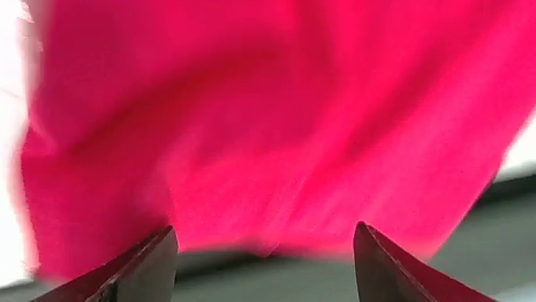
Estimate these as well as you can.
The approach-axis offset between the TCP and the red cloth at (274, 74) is 4 cm.
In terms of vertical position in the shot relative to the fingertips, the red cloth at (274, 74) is further up.
